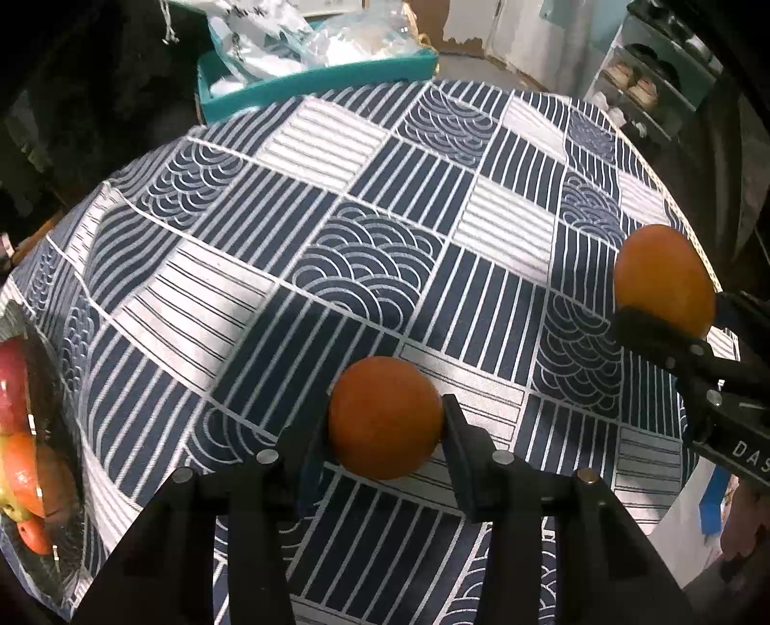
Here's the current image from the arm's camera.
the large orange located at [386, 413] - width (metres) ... 0.04
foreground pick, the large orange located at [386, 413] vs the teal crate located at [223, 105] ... large orange
